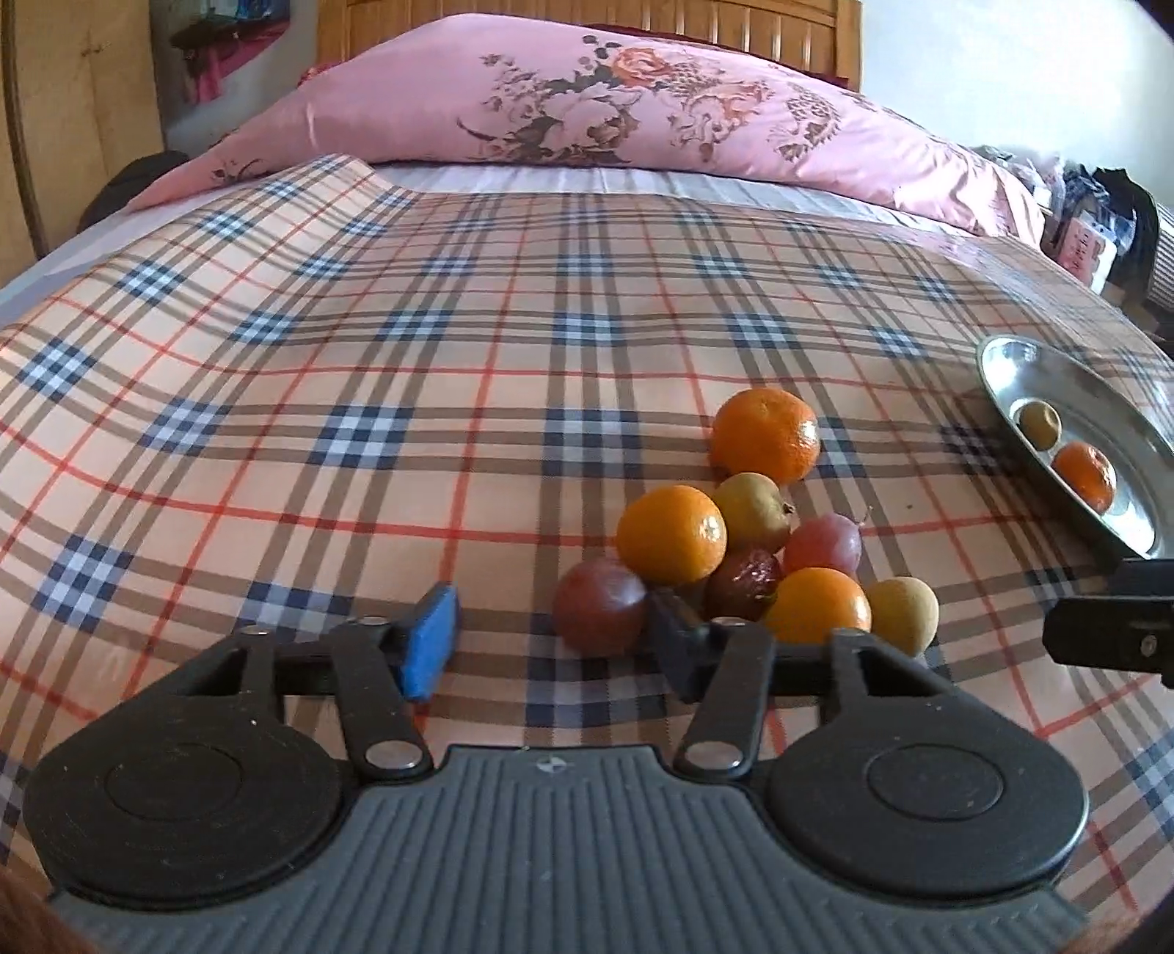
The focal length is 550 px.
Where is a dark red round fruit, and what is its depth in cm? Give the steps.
Pixel: (596, 610)
Edges: (599, 558), (599, 655)
Size in the image = 655 - 558 = 97 px
Actual size ~ 2.8 cm
Depth = focal length * actual size / size in the image = 550 * 2.8 / 97 = 15.9 cm
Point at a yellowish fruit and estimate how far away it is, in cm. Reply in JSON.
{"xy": [902, 604], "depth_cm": 13.7}
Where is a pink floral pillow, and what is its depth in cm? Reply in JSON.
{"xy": [470, 87], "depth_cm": 60.8}
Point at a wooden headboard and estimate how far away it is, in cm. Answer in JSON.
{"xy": [805, 34], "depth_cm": 133.7}
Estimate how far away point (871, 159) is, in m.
0.672
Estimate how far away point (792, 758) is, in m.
0.056
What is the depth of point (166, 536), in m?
0.175
